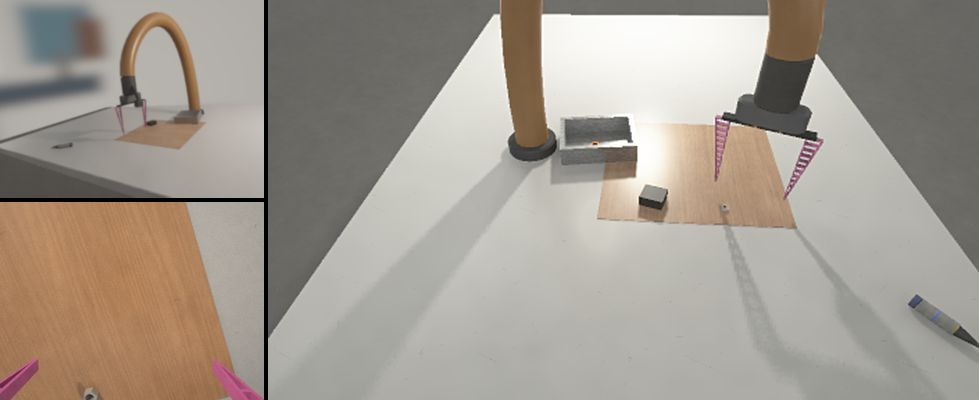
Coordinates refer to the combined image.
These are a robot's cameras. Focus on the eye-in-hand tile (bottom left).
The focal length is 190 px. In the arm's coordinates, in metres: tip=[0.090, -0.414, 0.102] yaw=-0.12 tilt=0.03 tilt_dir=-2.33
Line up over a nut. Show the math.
Nut: at (91, 392)
Where the gripper would land: (128, 348)
Gap right in the image: about -0.026 m
Gap up in the image: about -0.031 m
Image right, in the arm's axes = (cos(yaw), sin(yaw)) = (cos(-0.12), sin(-0.12)) = (0.993, -0.120)
Image up, in the arm's axes = (-sin(yaw), cos(yaw)) = (0.120, 0.993)
Move = gap right * image right + gap up * image up = -0.026 * (0.993, -0.120) + (-0.031) * (0.120, 0.993) = (-0.030, -0.028) m
Goal = tip + move = (0.090, -0.414) + (-0.030, -0.028) = (0.060, -0.442) m
Length of the move = sqrt((-0.030)^2 + (-0.028)^2) = 0.041 m
Lined up before the move (within 0.02 m)? 0.041 >= 0.02, so no
